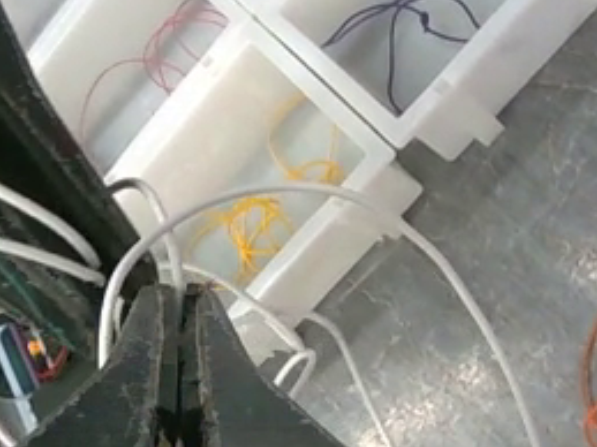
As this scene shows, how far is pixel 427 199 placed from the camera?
0.509 meters

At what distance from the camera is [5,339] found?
2.100ft

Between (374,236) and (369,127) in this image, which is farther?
(374,236)

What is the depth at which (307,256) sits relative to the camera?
46.0 centimetres

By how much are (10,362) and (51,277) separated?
1.691ft

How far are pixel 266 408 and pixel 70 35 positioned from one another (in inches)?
20.08

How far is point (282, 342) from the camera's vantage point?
52.1 centimetres

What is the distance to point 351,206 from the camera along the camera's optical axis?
1.463 feet

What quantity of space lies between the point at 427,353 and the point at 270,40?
0.612ft

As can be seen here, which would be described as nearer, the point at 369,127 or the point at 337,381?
the point at 369,127

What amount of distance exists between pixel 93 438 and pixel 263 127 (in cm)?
46.8

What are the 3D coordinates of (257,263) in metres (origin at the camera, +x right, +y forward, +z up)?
(-0.026, 0.544, -0.024)

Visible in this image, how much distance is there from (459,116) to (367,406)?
0.164m

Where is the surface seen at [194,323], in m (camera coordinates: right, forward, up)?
(-0.015, 0.129, -0.014)

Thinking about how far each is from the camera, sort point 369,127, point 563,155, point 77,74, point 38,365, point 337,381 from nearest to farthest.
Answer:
point 369,127
point 563,155
point 337,381
point 77,74
point 38,365

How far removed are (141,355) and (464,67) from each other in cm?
34.4

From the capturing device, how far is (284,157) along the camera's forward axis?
0.551 meters

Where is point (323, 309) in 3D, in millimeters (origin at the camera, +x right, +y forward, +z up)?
(13, 525, -49)

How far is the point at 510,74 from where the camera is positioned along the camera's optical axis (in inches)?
18.47

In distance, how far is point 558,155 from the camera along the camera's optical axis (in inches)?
18.91

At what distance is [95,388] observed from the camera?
98mm

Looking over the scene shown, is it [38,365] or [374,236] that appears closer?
[374,236]

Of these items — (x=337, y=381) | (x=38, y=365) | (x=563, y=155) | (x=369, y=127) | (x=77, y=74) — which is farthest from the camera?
(x=38, y=365)
